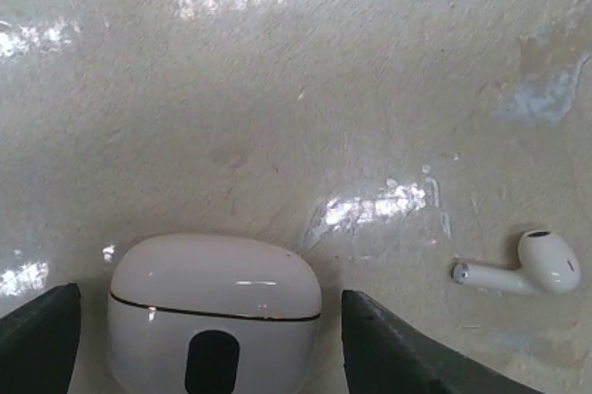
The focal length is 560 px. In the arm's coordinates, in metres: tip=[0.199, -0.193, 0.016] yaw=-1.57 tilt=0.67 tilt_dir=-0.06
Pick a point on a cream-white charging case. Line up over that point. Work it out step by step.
Cream-white charging case: pixel (212, 316)
Spot straight below the gripper: (208, 299)
Offset right in the image ≈ 0.000 m
Offset up in the image ≈ 0.002 m
Image right, in the arm's axes = (cos(yaw), sin(yaw)) = (cos(-1.57), sin(-1.57)) = (0.001, -1.000)
Image up, in the arm's axes = (-sin(yaw), cos(yaw)) = (1.000, 0.001)
Move = offset right × image right + offset up × image up = 0.000 × (0.001, -1.000) + 0.002 × (1.000, 0.001) = (0.002, 0.000) m
Target = tip + move = (0.199, -0.193) + (0.002, 0.000) = (0.201, -0.193) m
Length of the move = √(0.002² + 0.000²) = 0.002 m
Lined up before moving (within 0.02 m)? 0.002 < 0.02, so yes
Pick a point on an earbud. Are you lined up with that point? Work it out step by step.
Earbud: pixel (551, 270)
Spot straight below the gripper: (208, 299)
Offset right in the image ≈ 0.090 m
Offset up in the image ≈ 0.009 m
Image right, in the arm's axes = (cos(yaw), sin(yaw)) = (cos(-1.57), sin(-1.57)) = (0.001, -1.000)
Image up, in the arm's axes = (-sin(yaw), cos(yaw)) = (1.000, 0.001)
Move = offset right × image right + offset up × image up = 0.090 × (0.001, -1.000) + 0.009 × (1.000, 0.001) = (0.009, -0.090) m
Target = tip + move = (0.199, -0.193) + (0.009, -0.090) = (0.208, -0.283) m
Length of the move = √(0.009² + (-0.090)²) = 0.090 m
Lined up (within 0.02 m)? 0.090 ≥ 0.02, so no
